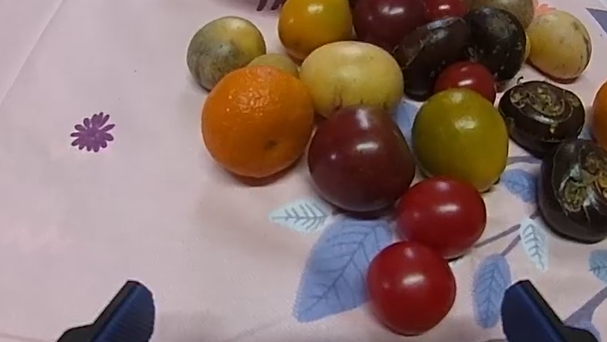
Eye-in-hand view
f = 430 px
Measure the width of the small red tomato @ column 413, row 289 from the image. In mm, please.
28
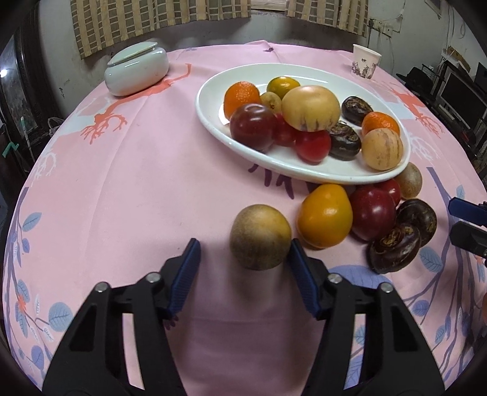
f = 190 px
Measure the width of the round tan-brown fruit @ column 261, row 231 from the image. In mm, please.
37
